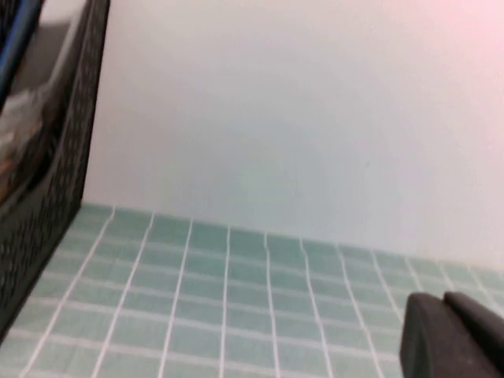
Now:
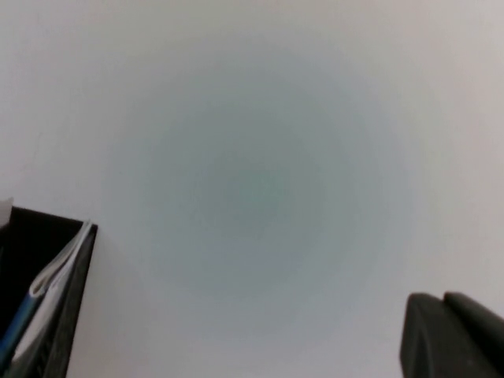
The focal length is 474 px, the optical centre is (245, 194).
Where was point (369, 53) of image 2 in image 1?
out of view
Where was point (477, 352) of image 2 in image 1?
on the gripper
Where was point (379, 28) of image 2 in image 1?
out of view
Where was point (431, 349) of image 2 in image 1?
on the gripper
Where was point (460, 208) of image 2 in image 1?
out of view
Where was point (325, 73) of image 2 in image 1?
out of view
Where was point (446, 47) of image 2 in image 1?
out of view
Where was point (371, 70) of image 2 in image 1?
out of view
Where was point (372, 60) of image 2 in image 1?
out of view
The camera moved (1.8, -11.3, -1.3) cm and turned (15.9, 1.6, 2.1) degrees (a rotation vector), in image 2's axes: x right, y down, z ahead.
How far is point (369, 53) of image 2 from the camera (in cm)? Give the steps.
Match in image 1: out of view, so can't triangulate
Estimated depth ≈ 34.4 cm
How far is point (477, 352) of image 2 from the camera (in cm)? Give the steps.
Match in image 1: it moves with the camera, so can't triangulate
Estimated depth ≈ 8.5 cm
